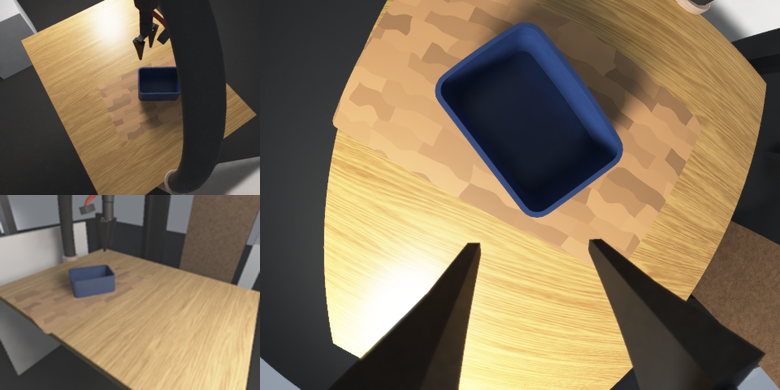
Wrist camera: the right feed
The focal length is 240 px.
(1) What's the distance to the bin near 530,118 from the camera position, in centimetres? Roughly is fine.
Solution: Around 29 cm.
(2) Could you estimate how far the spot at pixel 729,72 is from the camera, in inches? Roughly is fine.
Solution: Around 11 in.
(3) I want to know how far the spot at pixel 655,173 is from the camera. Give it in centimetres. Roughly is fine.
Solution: Its depth is about 32 cm.
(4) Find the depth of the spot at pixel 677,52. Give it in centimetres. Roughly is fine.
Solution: Maybe 28 cm.
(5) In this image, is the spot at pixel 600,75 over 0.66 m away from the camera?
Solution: No
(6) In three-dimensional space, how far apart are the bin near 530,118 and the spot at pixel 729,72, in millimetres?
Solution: Straight line: 392 mm.
